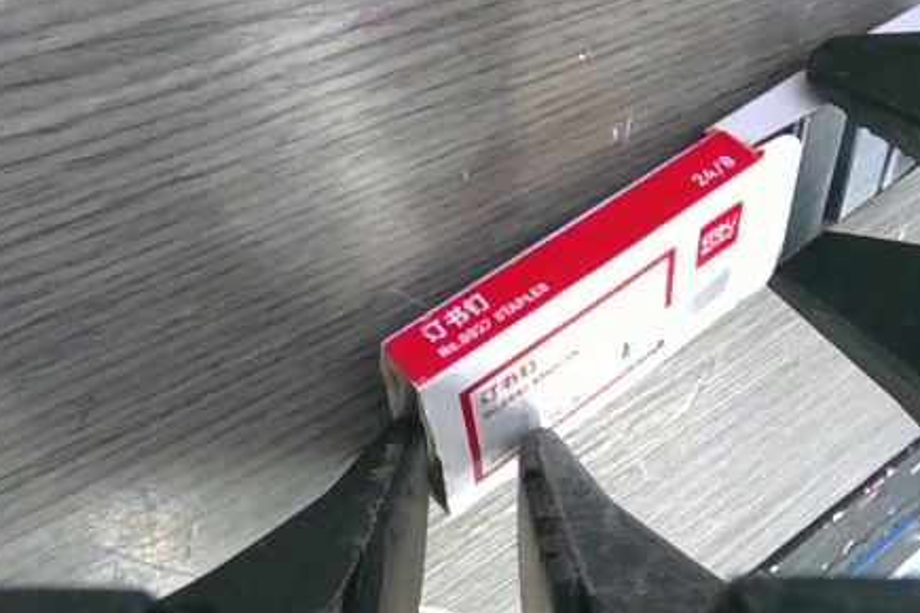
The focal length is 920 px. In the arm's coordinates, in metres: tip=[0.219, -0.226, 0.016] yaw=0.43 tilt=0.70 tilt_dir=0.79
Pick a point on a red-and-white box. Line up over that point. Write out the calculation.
Red-and-white box: at (542, 341)
Going straight down, the gripper lands at: (462, 440)
Offset right in the image ≈ 0.009 m
Offset up in the image ≈ 0.020 m
Image right, in the arm's axes = (cos(yaw), sin(yaw)) = (cos(0.43), sin(0.43)) = (0.909, 0.417)
Image up, in the arm's axes = (-sin(yaw), cos(yaw)) = (-0.417, 0.909)
Move = offset right × image right + offset up × image up = 0.009 × (0.909, 0.417) + 0.020 × (-0.417, 0.909) = (0.000, 0.022) m
New position = tip + move = (0.219, -0.226) + (0.000, 0.022) = (0.219, -0.204) m
Length of the move = √(0.000² + 0.022²) = 0.022 m
Lined up before moving (within 0.02 m)? 0.022 ≥ 0.02, so no
